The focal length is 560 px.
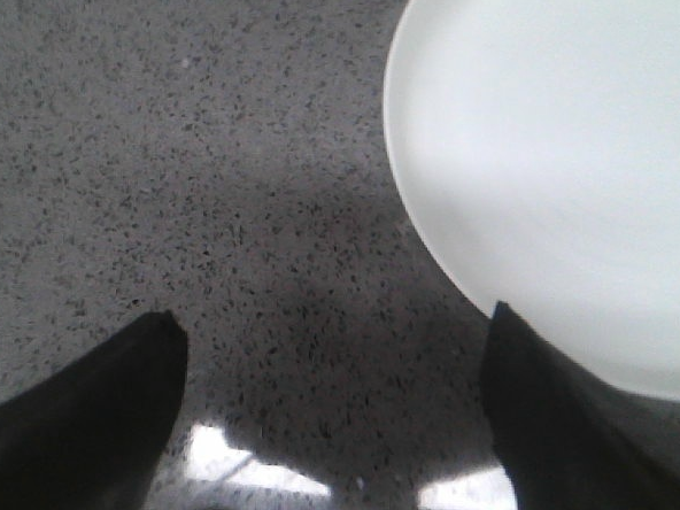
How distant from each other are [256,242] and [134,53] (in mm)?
97

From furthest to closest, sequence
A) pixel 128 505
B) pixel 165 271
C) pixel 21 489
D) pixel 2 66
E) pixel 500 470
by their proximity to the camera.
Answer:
1. pixel 2 66
2. pixel 165 271
3. pixel 500 470
4. pixel 128 505
5. pixel 21 489

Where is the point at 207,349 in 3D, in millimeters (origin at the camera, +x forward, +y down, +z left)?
(202, 34, 47)

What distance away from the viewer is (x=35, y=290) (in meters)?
0.211

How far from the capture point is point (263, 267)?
0.680 feet

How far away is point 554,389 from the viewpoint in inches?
3.50

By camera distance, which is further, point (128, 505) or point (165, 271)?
point (165, 271)

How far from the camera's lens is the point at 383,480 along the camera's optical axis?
0.620 feet

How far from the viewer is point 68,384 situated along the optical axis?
0.084 metres

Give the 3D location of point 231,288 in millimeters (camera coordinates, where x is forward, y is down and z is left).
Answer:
(206, 12, 40)

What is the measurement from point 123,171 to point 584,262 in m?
0.174

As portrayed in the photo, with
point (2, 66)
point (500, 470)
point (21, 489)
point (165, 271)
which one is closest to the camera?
point (21, 489)

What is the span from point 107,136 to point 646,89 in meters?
0.207

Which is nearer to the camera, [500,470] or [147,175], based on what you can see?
[500,470]

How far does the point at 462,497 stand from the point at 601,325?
0.235ft

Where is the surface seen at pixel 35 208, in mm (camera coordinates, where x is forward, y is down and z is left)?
(218, -18, 118)

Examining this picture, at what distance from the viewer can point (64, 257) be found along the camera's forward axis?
21.3 centimetres

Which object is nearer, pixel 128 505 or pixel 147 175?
pixel 128 505

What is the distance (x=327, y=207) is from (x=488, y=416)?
113 millimetres

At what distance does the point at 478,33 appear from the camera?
217 millimetres

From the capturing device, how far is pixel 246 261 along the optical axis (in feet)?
0.682

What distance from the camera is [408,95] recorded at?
206 mm

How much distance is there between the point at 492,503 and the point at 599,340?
0.204 feet
